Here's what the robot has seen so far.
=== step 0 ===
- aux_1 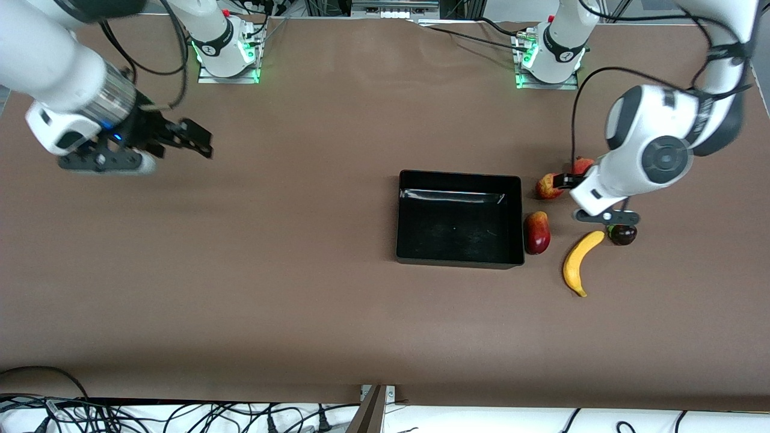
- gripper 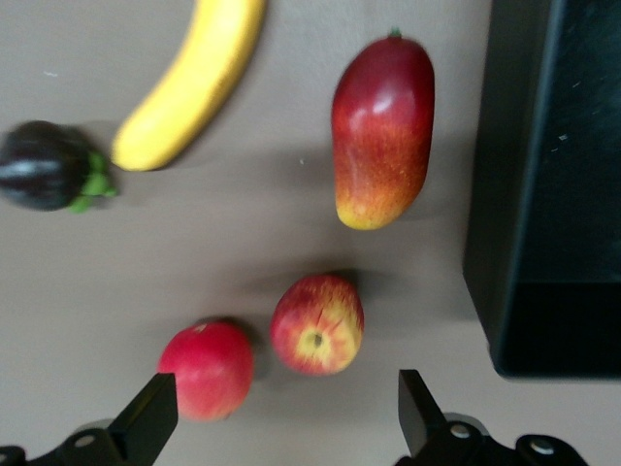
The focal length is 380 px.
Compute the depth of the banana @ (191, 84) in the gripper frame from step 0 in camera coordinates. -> 9.2 inches
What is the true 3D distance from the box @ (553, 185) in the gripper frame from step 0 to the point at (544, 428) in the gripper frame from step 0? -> 9.5 inches
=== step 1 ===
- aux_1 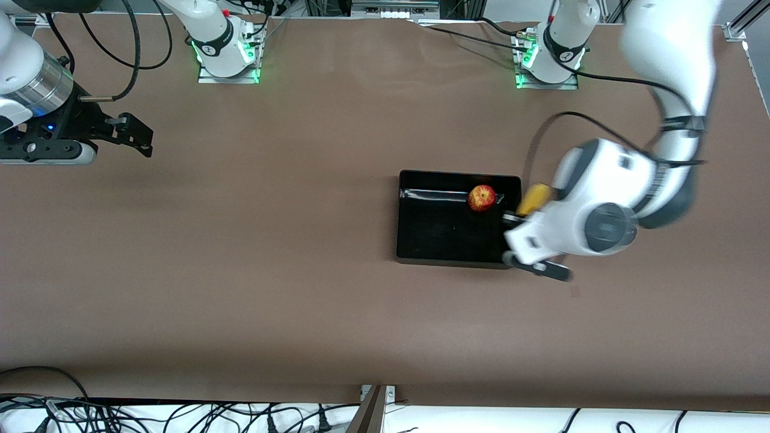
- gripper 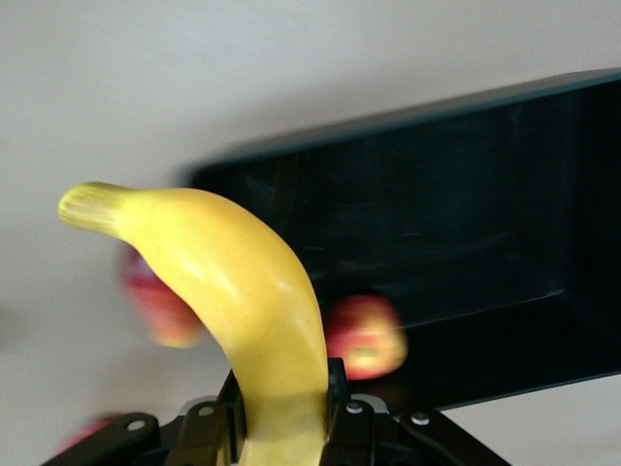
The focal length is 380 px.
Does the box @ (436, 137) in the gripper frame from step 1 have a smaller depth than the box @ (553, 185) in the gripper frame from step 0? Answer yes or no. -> No
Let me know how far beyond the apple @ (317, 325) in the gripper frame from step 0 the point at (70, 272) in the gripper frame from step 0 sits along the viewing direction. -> 2.9 inches
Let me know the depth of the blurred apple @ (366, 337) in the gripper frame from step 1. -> 13.3 inches
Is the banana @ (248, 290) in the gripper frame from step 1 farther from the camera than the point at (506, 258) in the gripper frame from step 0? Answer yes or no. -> No
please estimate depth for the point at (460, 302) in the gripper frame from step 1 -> 15.3 inches
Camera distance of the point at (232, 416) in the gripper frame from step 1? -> 4.8 inches
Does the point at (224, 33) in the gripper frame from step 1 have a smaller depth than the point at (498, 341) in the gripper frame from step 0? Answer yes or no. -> No
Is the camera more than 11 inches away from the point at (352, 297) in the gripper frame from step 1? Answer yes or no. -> Yes
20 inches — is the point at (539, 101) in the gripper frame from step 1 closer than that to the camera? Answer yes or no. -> Yes
